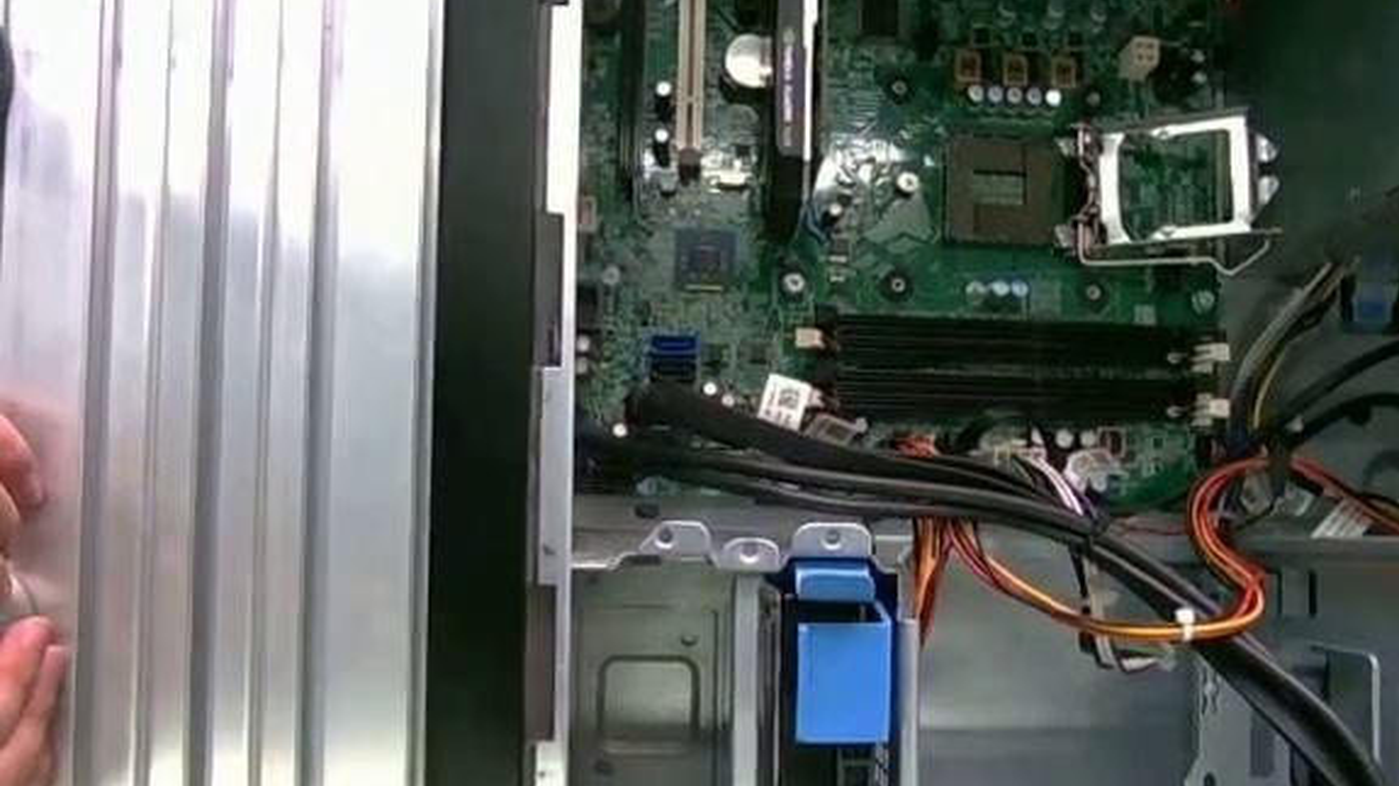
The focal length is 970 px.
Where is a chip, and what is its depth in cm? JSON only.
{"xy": [706, 251], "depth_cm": 35.0}
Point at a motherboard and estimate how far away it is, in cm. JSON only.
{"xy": [840, 105], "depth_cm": 35.7}
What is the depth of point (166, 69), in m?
0.36
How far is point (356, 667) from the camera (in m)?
0.35
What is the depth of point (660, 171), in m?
0.35
